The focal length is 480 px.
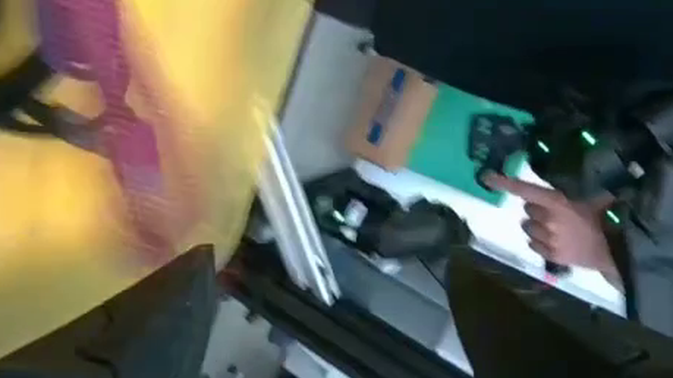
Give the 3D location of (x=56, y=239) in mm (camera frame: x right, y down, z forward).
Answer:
(-124, 22, 198)

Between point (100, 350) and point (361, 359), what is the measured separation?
0.209 metres

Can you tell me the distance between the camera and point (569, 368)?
7.0cm

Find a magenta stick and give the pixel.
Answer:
[96, 54]

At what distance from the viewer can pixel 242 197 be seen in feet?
0.693

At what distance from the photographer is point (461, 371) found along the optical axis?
0.261 m

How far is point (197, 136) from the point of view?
209 mm

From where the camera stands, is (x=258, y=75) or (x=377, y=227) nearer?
(x=258, y=75)

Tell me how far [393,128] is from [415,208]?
84.93 inches

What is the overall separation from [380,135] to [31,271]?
2.501 metres

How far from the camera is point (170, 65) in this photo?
0.203 m

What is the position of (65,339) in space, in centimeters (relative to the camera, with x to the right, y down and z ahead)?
(-3.7, 2.0, 6.1)

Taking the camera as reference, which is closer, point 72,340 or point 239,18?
point 72,340

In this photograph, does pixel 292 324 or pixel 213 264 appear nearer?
pixel 213 264

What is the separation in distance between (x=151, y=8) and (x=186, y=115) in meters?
0.048

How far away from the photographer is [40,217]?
0.637 ft

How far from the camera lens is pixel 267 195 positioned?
0.278 metres

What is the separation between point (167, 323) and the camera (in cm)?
7.3
